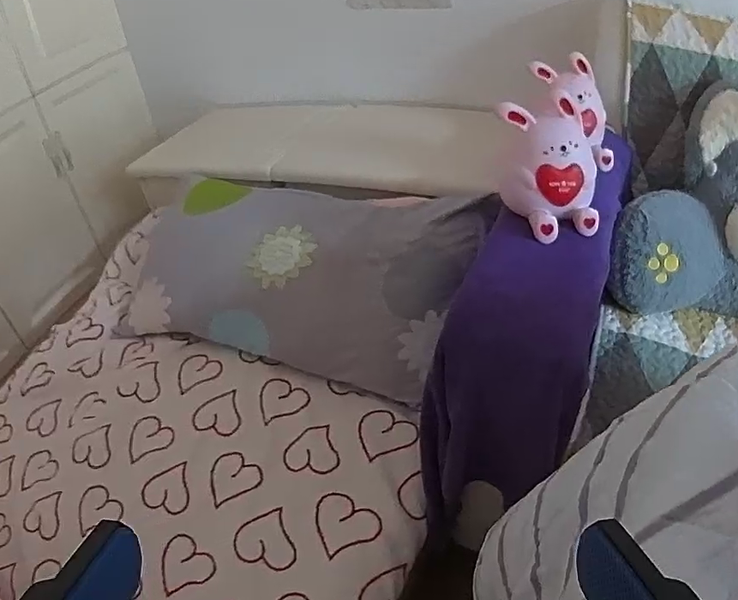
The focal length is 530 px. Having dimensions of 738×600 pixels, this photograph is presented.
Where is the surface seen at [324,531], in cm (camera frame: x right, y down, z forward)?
(-5.7, 29.7, 63.3)

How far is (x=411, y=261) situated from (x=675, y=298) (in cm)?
40.3

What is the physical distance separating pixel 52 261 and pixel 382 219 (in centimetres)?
116.2

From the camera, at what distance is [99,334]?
1017mm

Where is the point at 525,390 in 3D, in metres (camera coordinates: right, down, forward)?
(0.153, 0.085, 0.492)

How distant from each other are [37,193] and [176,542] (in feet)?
3.974

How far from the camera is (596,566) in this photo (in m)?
0.094

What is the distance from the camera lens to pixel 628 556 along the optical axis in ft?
0.280

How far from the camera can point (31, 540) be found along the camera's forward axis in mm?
652

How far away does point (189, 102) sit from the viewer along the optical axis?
158.8cm

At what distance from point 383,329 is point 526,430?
0.313m

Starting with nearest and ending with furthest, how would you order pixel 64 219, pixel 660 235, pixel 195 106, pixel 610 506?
pixel 610 506
pixel 660 235
pixel 64 219
pixel 195 106

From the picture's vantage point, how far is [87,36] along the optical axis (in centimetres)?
135.8

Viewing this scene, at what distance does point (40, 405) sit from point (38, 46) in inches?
42.39

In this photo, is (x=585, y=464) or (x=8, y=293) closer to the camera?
(x=585, y=464)

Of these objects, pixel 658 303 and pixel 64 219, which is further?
pixel 64 219

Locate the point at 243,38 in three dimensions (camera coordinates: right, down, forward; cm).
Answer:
(-34.4, -75.6, 134.7)

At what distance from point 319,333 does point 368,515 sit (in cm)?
29.9

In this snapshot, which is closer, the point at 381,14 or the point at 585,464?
the point at 585,464

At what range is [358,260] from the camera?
2.698 feet

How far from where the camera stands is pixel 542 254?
55.3 cm

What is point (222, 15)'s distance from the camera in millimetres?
1322

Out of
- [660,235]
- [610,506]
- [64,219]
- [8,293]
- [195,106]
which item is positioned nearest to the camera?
[610,506]
